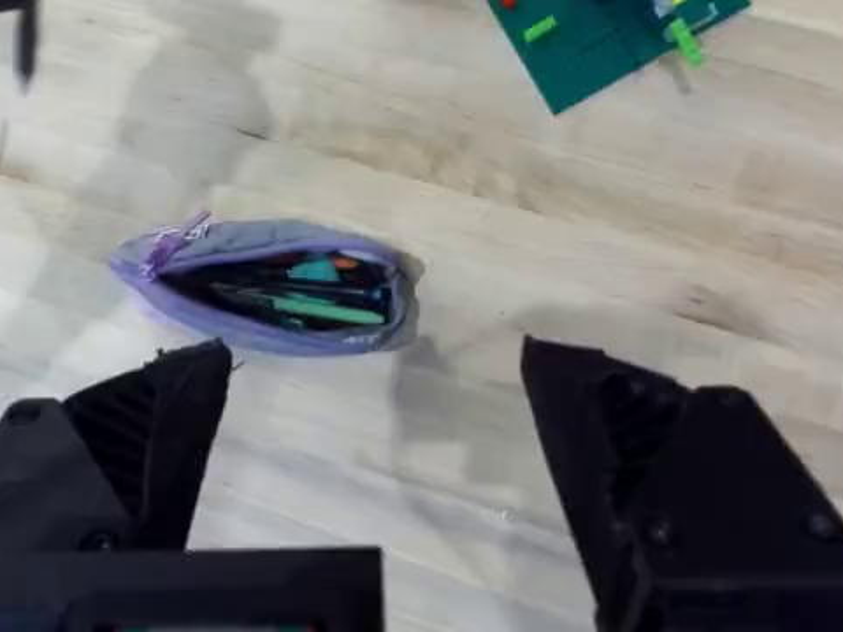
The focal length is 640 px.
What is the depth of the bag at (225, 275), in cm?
45.3
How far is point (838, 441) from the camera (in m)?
0.453
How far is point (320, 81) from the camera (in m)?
0.513
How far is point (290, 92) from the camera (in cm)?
51.6
